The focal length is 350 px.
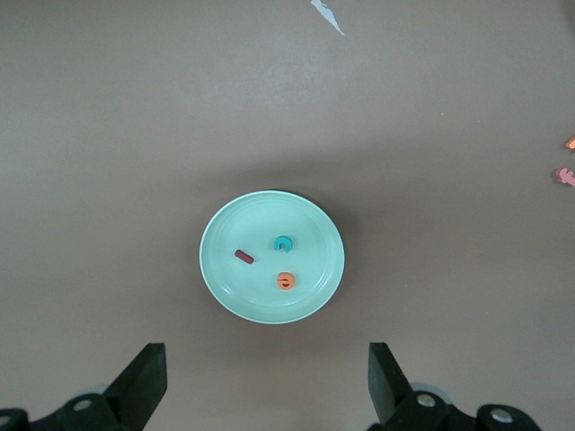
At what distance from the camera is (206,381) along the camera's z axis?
56.7 centimetres

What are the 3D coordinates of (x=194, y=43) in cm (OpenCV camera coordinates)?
(-11.7, -21.5, 42.2)

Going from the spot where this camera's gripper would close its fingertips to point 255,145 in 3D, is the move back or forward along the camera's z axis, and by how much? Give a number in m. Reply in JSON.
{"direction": "forward", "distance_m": 0.293}

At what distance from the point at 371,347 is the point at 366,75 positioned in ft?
1.23

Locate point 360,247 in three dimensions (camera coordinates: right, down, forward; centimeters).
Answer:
(10.0, 4.0, 49.6)

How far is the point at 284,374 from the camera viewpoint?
56.1 centimetres

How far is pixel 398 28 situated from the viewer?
415mm

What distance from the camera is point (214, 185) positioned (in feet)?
1.55

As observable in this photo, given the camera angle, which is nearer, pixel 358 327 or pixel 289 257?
pixel 289 257

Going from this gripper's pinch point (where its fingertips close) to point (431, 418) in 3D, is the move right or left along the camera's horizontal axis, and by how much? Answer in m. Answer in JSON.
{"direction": "right", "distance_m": 0.050}

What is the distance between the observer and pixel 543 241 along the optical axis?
0.49m

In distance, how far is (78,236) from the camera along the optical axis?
496 millimetres

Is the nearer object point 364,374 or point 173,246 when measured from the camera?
point 173,246

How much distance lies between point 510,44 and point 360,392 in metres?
0.54

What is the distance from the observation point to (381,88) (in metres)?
0.43

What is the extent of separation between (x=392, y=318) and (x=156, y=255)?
363 mm

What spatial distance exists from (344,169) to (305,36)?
170 millimetres

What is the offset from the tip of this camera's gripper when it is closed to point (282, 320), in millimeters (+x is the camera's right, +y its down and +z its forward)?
(-1, 84, 341)

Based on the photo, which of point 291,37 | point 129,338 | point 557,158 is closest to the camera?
point 291,37

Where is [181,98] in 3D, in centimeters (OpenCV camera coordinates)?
(-13.8, -15.4, 44.1)

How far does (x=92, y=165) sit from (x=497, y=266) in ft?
1.92

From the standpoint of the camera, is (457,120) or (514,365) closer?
(457,120)

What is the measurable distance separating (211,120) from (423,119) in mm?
273

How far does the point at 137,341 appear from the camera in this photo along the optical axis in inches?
21.50

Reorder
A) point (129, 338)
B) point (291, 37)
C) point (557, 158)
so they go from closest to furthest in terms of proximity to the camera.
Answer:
1. point (291, 37)
2. point (557, 158)
3. point (129, 338)

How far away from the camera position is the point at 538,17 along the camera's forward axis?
41.0 centimetres

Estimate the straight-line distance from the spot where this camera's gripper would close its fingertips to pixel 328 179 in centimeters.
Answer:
33.2
